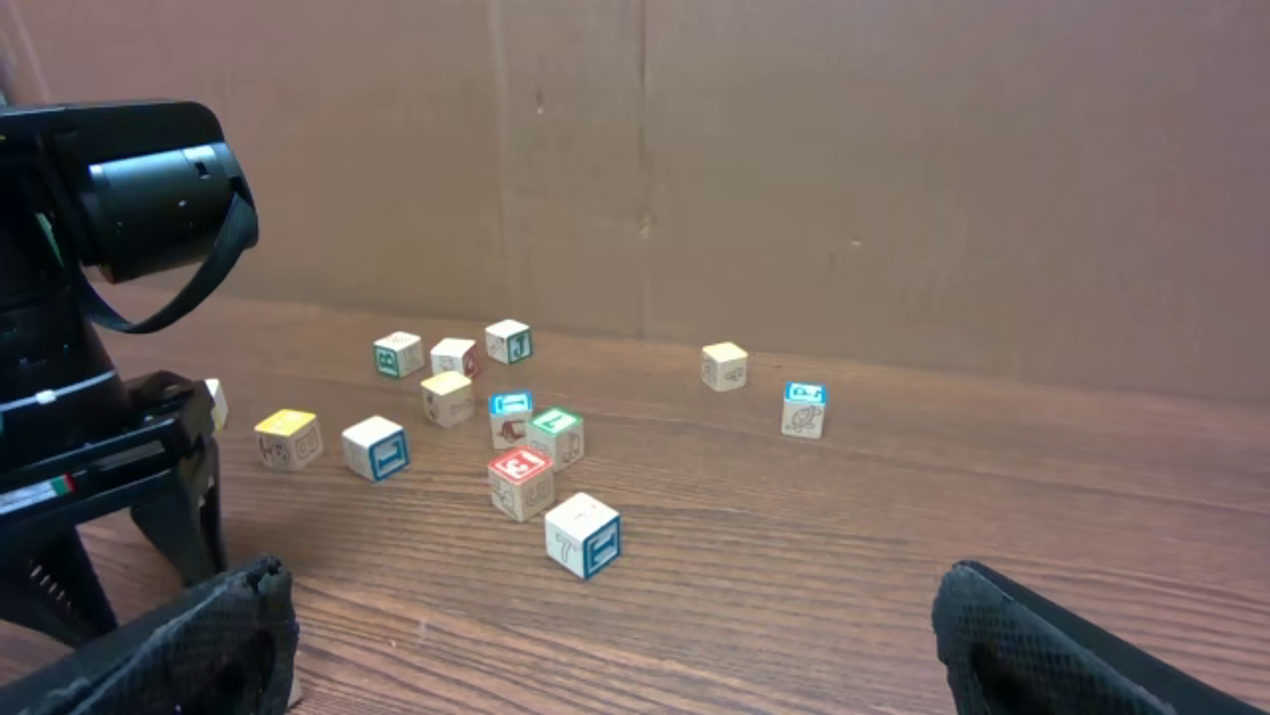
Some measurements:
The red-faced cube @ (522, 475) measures 42 mm across.
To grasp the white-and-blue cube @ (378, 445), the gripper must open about 43 mm.
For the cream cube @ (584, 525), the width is 42 mm.
